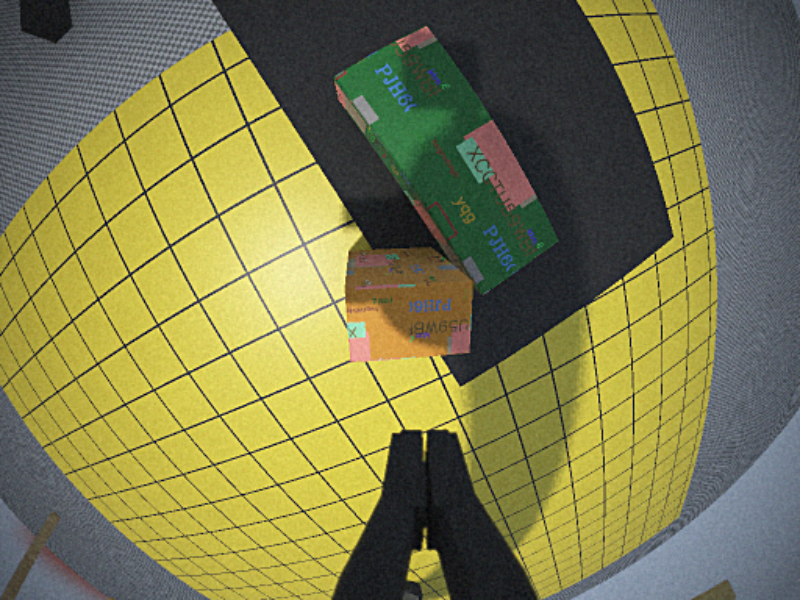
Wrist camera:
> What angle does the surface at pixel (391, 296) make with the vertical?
89°
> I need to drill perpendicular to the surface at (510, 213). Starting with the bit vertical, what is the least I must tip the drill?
0°
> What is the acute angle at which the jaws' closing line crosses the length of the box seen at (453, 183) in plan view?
56°
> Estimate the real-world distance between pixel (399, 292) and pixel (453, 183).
7.7 cm
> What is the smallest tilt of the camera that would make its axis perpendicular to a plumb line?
71°
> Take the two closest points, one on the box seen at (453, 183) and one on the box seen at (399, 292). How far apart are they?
0.6 cm
